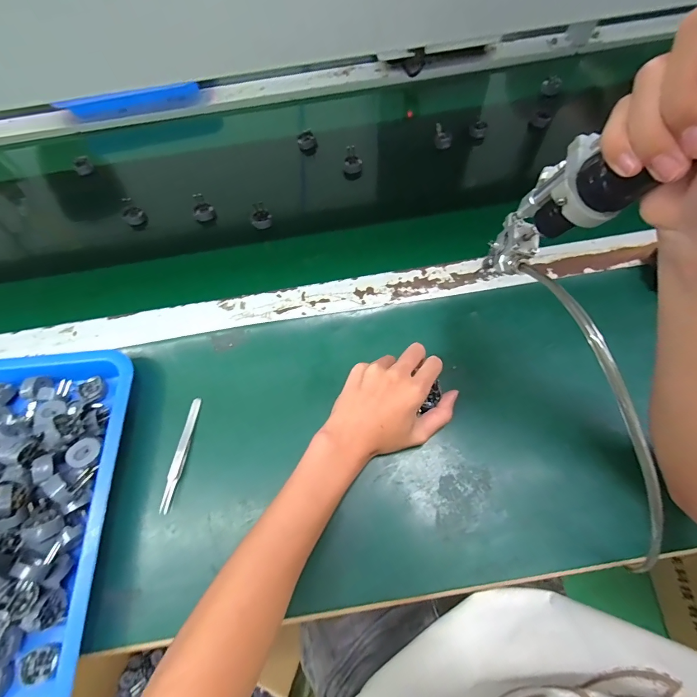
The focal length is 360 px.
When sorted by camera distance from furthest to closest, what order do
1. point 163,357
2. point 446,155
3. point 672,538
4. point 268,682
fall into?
point 446,155, point 268,682, point 163,357, point 672,538

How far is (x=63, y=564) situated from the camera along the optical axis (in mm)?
325

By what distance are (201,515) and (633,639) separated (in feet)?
1.252

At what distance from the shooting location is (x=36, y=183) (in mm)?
1025

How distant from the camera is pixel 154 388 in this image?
0.404 meters

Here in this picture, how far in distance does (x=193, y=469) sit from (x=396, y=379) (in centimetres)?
22.8

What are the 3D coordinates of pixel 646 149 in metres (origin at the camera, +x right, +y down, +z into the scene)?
(0.131, -0.087, 0.159)

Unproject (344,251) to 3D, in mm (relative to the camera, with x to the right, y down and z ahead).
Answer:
(-5, -134, 499)

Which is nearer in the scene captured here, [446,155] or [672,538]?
[672,538]

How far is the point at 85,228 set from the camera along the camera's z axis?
1.181m

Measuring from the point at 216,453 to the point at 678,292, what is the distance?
0.395 metres

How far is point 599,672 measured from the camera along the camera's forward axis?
29.5 cm

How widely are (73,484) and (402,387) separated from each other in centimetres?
32.4

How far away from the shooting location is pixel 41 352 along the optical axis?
434 mm

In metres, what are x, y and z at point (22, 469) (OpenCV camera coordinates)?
(-0.301, 0.112, 0.334)

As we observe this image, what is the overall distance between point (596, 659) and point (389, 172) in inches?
33.86

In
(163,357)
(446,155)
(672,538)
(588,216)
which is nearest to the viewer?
(588,216)

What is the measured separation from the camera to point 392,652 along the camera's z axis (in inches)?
16.66

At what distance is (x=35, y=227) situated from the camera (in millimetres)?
1109

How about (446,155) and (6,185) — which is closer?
(446,155)

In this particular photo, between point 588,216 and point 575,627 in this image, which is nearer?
point 588,216

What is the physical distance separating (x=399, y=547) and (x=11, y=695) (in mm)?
341

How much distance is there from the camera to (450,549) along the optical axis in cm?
32.6
